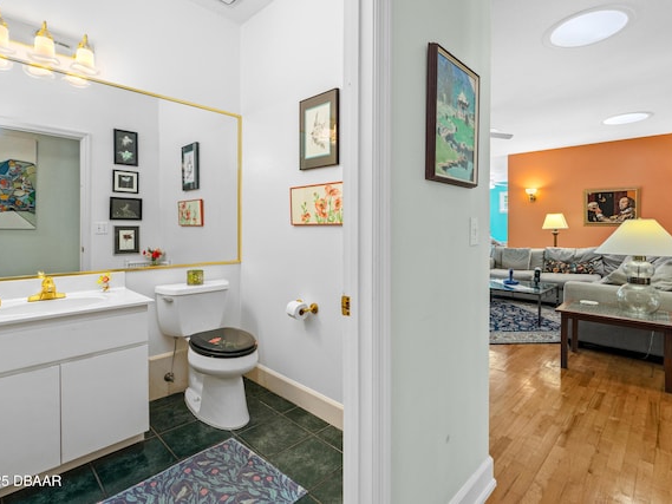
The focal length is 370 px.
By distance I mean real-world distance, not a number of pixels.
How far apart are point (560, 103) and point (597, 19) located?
1854 millimetres

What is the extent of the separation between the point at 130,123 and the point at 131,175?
1.03ft

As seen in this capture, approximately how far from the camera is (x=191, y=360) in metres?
2.16

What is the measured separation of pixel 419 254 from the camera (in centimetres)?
118

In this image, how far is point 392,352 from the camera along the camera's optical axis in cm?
108

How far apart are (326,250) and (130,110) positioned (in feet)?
4.87

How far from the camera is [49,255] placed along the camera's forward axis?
6.75 ft

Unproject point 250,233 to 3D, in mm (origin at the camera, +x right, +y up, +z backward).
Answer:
(-623, 139, -2762)

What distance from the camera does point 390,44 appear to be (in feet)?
3.36

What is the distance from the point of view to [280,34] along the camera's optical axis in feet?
7.91

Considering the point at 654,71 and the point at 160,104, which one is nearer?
the point at 160,104

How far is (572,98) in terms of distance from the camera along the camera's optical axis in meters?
4.05

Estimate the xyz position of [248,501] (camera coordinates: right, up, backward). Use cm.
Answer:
(-36, -104, -156)

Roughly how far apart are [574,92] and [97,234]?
452 centimetres

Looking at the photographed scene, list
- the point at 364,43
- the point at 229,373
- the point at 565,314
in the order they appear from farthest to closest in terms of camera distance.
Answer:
the point at 565,314, the point at 229,373, the point at 364,43

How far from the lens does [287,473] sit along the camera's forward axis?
173cm

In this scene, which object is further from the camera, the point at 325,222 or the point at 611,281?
the point at 611,281

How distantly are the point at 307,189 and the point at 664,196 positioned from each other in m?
6.06

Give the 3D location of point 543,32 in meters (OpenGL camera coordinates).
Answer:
(1.50, 1.59, -2.67)

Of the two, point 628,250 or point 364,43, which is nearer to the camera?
point 364,43

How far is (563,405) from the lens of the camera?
241cm

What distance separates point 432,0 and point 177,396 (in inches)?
103

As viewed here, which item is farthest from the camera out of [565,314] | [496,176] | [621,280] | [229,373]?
[496,176]
